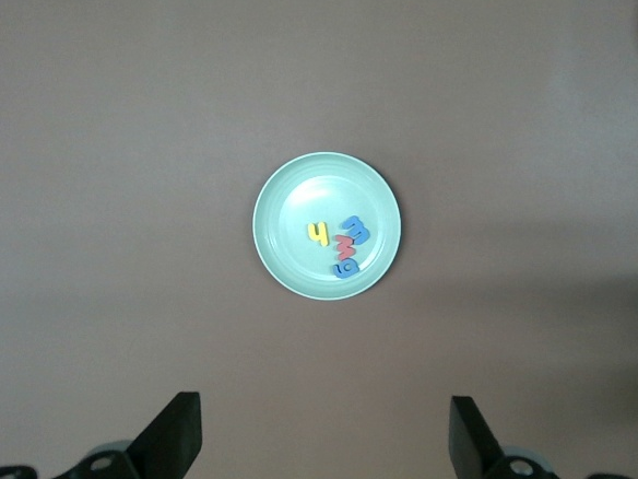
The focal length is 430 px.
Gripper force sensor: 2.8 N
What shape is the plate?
Round, like a circle.

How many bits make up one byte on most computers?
Eight bits

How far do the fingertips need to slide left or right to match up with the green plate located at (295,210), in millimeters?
70 millimetres left.

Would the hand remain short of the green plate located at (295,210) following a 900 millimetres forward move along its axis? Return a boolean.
False

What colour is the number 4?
The number 4 is yellow.

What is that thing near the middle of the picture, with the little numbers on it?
It is a plate.

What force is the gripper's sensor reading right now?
The gripper force sensor reads 2.8 N.

